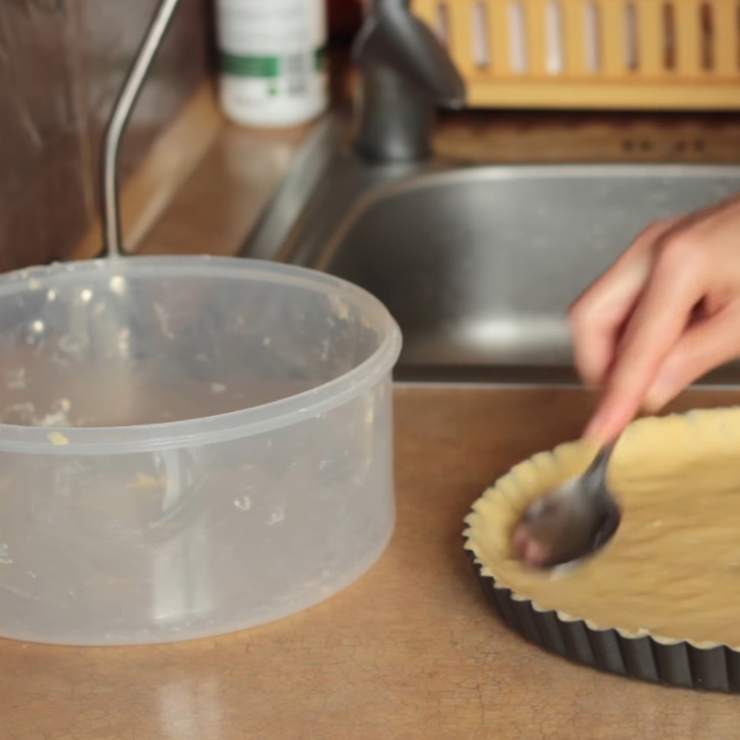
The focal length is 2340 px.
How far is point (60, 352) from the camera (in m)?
0.998
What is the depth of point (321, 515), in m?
0.924
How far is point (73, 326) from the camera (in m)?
0.999
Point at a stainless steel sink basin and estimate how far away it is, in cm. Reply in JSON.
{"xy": [580, 216], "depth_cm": 146.3}
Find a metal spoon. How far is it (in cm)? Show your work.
Pixel: (570, 519)
Edge pixels: (524, 562), (616, 446)
Size in pixels = sqrt((616 - 524)**2 + (562 - 446)**2) = 148 px
Physical size ~ 6.1 cm
Depth = focal length * physical size / size in pixels = 2340 * 6.1 / 148 = 96.4 cm
